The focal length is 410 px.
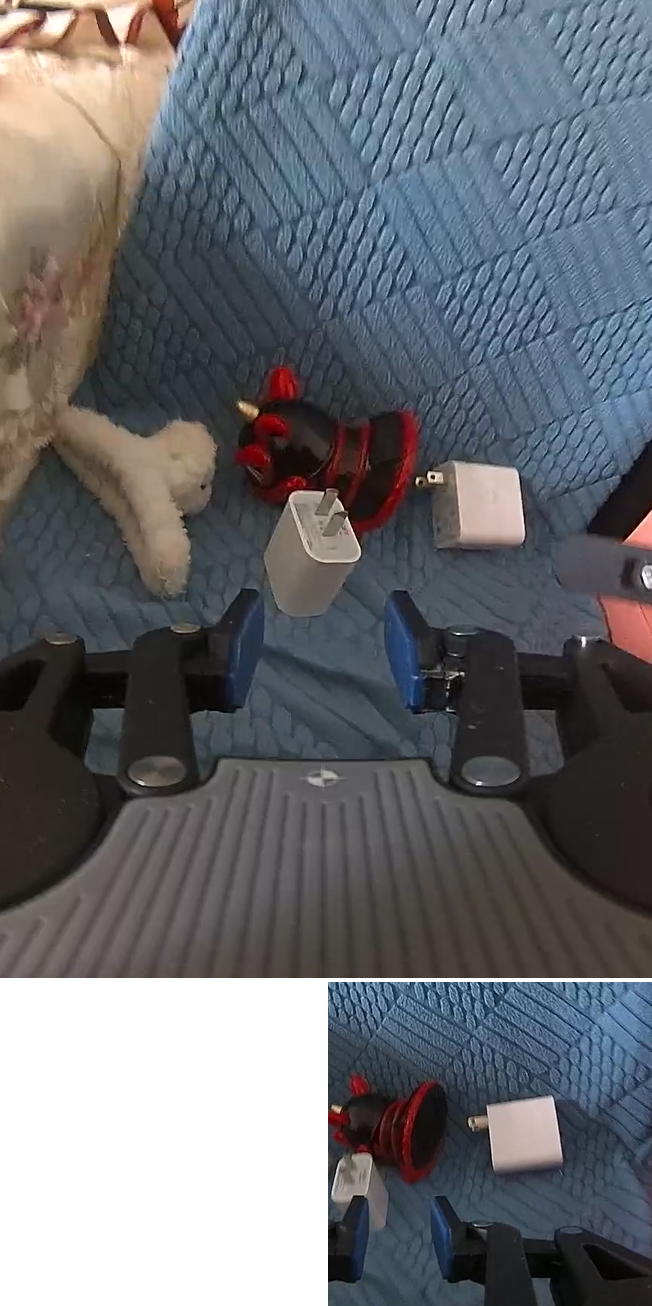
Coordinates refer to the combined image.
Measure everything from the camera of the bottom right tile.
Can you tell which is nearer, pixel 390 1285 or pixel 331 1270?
pixel 331 1270

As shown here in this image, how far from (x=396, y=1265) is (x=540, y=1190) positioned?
11.6 centimetres

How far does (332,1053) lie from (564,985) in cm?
21.1

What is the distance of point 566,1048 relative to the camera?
0.282 m

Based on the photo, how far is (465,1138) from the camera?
33.8 cm

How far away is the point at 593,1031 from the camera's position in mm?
266

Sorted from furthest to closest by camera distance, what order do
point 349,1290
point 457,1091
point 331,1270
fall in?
point 457,1091 → point 349,1290 → point 331,1270

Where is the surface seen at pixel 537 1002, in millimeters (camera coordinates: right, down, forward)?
(36, -96, 265)

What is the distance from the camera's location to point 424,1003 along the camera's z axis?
11.22 inches

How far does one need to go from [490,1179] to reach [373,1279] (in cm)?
11.4

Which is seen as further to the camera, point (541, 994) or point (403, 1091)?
point (403, 1091)

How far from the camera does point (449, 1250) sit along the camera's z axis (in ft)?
0.310

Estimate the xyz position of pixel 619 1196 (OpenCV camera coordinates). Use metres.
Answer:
(0.095, 0.038, 0.282)

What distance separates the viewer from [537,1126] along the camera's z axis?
0.301 meters

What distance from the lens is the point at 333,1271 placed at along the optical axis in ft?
0.279

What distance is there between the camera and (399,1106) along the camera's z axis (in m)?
0.299

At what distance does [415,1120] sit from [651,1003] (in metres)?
0.186
